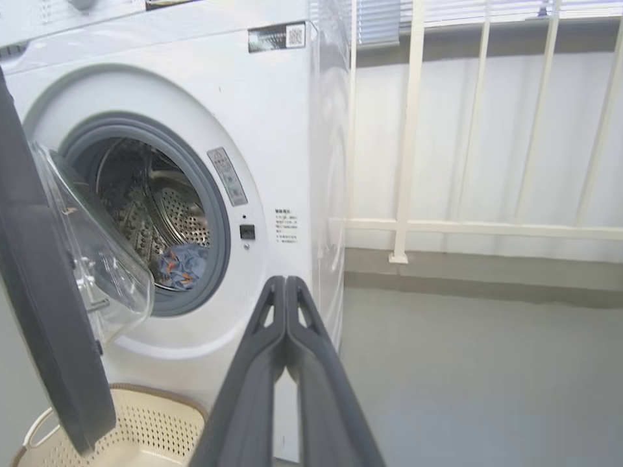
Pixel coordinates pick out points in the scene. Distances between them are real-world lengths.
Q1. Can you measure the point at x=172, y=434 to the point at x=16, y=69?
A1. about 26.4 in

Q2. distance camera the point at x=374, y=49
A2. about 41.3 in

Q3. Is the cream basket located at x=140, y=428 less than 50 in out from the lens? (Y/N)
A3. Y

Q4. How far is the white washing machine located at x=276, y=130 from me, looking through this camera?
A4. about 14.8 in

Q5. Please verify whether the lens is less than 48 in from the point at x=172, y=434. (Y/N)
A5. Y

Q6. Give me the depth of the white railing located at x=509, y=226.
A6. about 43.9 in

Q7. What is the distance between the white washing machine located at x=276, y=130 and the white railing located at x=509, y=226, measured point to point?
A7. about 40.0 in

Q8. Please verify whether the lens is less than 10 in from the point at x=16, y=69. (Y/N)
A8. N

